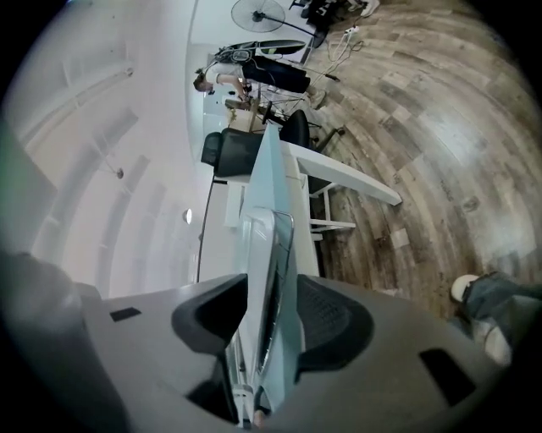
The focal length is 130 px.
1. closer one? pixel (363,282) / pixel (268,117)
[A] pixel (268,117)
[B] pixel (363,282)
B
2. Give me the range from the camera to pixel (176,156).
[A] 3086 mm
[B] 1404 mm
A
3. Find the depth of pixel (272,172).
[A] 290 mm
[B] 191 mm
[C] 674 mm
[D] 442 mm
B
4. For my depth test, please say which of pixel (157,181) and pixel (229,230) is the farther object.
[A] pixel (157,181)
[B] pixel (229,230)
A
